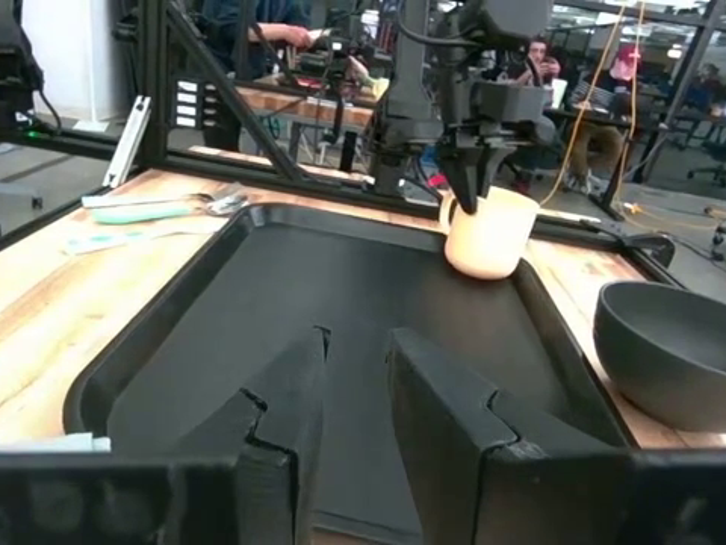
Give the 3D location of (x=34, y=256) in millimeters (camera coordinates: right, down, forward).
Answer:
(-316, -15, 444)

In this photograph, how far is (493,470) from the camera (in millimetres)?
58

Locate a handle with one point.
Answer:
[446, 214]

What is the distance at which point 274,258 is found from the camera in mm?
535

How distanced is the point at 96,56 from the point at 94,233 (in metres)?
3.707

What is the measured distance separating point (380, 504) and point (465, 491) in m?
0.244

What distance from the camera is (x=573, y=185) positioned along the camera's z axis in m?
3.831

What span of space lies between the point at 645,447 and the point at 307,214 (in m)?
0.424

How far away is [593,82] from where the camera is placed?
139.05 inches

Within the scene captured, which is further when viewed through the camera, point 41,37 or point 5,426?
point 41,37

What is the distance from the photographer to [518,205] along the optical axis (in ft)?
1.804

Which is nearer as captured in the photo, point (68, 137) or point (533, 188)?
point (68, 137)

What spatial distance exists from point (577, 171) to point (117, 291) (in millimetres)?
3882

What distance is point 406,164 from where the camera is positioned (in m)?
0.716

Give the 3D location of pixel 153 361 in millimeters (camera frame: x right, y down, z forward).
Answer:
(-155, 65, 351)

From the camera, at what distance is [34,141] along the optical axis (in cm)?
73.7

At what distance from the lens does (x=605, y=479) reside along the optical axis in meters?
0.040

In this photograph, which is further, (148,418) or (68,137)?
(68,137)
